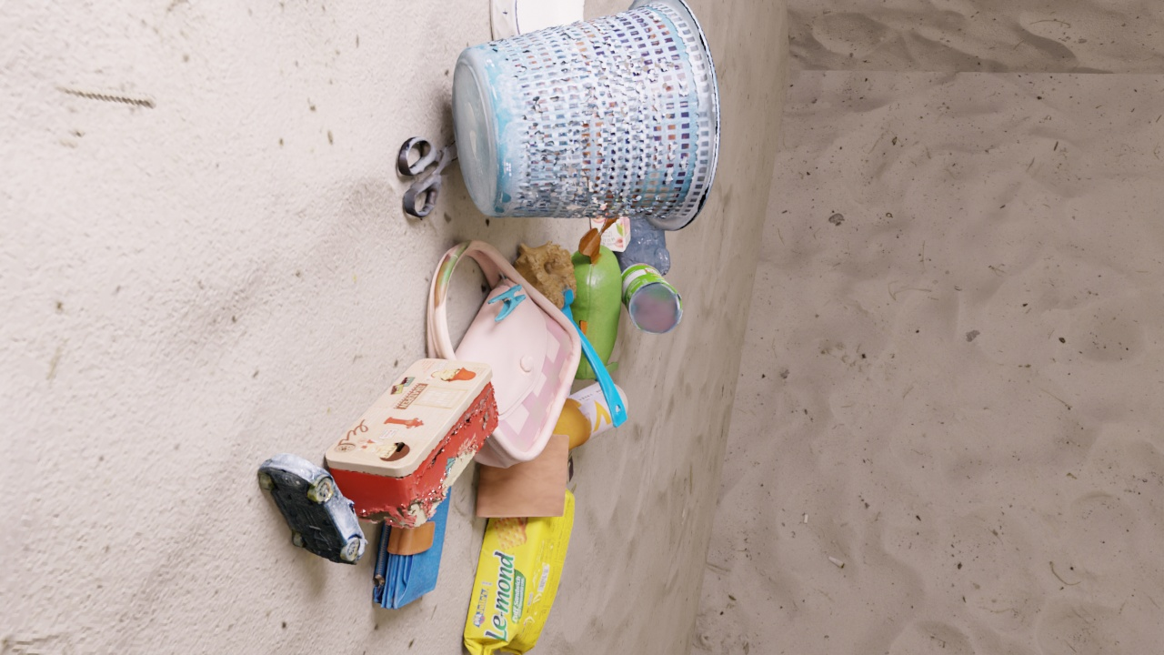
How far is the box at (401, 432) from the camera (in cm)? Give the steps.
Opposite edges: (490, 369), (354, 510)
Real size across the line of sight: about 17.5 cm
Size in pixels = sqrt((490 - 354)^2 + (510 - 369)^2) = 196 px
Focal length: about 830 px
Depth = focal length * real size / size in pixels = 830 * 17.5 / 196 = 74.1 cm
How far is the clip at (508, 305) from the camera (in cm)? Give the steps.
Opposite edges: (487, 304), (521, 285)
Real size across the line of sight: about 3.9 cm
Size in pixels = sqrt((521 - 487)^2 + (304 - 285)^2) = 39 px
Depth = focal length * real size / size in pixels = 830 * 3.9 / 39 = 83.0 cm
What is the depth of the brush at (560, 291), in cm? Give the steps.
Opposite edges: (520, 246), (626, 419)
Real size across the line of sight: about 24.9 cm
Size in pixels = sqrt((626 - 520)^2 + (419 - 246)^2) = 203 px
Depth = focal length * real size / size in pixels = 830 * 24.9 / 203 = 101.8 cm
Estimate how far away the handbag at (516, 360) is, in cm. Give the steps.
Opposite edges: (450, 247), (542, 450)
Real size across the line of sight: about 23.7 cm
Size in pixels = sqrt((542 - 450)^2 + (450 - 247)^2) = 223 px
Depth = focal length * real size / size in pixels = 830 * 23.7 / 223 = 88.2 cm
